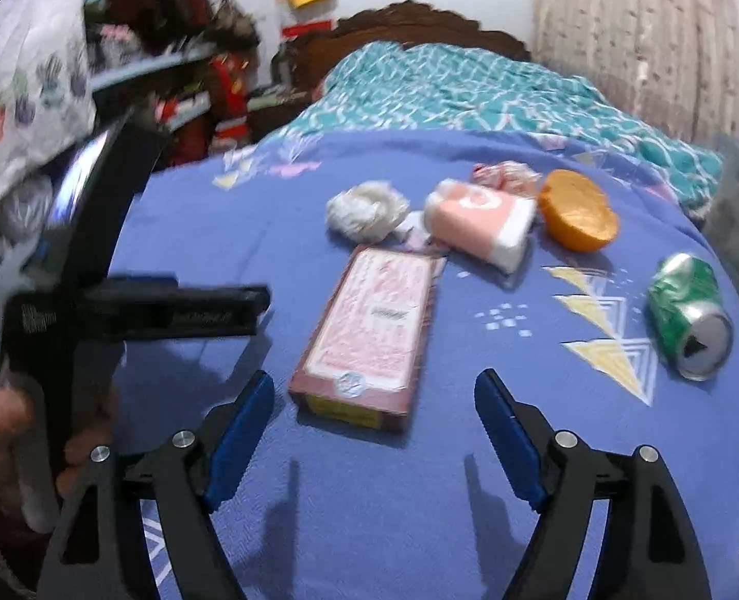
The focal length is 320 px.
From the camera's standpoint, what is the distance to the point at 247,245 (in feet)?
0.94

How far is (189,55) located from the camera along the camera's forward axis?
3.911 ft

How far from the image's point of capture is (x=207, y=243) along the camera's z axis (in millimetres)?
295

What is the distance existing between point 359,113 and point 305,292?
798 millimetres

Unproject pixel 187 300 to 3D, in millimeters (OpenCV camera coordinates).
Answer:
(-77, 0, 119)

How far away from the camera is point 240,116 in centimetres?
164.5

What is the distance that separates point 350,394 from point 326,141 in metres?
0.48

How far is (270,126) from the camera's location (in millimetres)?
1656

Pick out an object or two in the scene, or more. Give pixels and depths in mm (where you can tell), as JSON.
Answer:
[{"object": "pink soft pack", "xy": [482, 219], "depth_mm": 229}, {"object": "blue bedspread", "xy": [374, 533], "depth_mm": 115}, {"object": "pink-printed carton", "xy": [374, 327], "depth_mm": 171}, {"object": "crumpled white tissue wad", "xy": [366, 209], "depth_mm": 246}, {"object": "dented green can", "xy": [691, 317]}]

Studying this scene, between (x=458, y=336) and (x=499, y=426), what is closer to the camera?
(x=499, y=426)

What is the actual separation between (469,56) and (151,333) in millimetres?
2155

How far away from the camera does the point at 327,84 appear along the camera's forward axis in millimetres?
1512

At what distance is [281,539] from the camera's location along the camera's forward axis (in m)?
0.11

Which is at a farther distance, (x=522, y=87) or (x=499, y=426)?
(x=522, y=87)

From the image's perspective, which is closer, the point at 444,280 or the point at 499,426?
the point at 499,426

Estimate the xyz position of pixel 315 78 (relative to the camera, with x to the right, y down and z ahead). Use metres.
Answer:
(-0.371, -1.494, 1.752)

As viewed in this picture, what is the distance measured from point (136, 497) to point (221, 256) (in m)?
0.25

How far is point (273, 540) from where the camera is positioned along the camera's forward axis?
0.11 m
